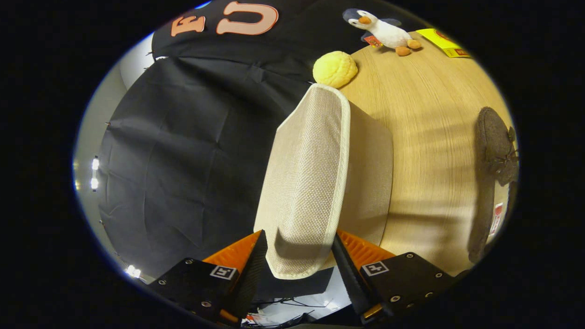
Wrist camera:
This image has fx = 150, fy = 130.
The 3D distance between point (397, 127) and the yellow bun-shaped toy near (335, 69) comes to 27.8 cm.
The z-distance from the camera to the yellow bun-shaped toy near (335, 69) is 35.4 cm.
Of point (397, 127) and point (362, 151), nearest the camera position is point (362, 151).
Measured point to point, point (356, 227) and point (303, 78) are 94.9 cm apart.
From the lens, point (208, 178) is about 67.8 cm away.
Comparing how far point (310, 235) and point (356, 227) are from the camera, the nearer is point (310, 235).
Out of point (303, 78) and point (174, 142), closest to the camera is point (174, 142).
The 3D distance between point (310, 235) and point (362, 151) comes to 13.1 cm.
